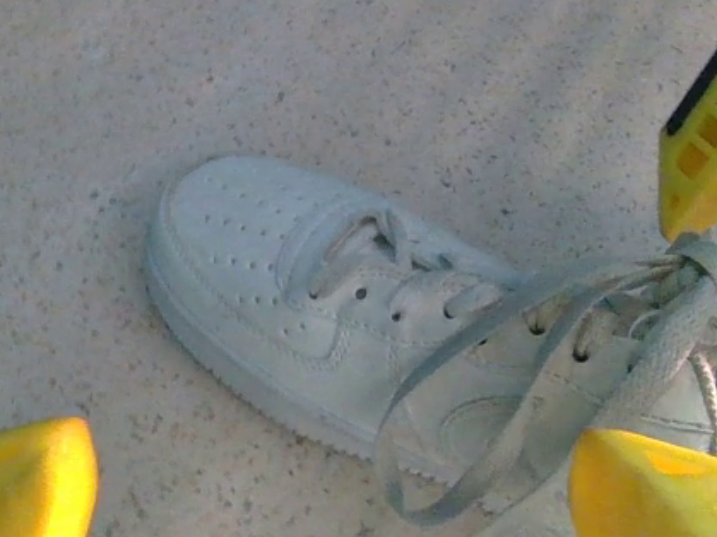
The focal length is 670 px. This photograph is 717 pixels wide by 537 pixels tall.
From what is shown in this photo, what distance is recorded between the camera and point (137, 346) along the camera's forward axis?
26.0 cm

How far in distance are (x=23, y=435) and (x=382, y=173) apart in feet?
0.842

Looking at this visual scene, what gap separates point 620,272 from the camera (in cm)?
17.8

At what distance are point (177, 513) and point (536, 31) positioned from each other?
335 mm

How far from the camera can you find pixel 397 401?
196 millimetres

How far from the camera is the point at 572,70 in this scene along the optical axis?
389mm

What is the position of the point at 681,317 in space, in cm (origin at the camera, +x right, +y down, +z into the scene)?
(7.8, 1.2, 16.6)

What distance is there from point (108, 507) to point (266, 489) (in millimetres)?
54

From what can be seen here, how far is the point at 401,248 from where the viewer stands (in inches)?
8.41

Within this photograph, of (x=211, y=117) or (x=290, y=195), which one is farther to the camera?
(x=211, y=117)

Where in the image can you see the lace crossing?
(700, 260)

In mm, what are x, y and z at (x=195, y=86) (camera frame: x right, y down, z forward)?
(-85, -95, 337)

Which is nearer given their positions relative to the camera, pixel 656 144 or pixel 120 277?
pixel 120 277

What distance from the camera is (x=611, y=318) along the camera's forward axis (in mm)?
173

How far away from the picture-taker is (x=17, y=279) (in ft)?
0.871

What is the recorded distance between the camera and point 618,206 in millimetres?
338

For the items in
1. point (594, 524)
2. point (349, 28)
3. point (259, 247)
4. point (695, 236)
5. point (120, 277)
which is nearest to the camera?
point (594, 524)

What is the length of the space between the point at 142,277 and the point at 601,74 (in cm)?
28.6
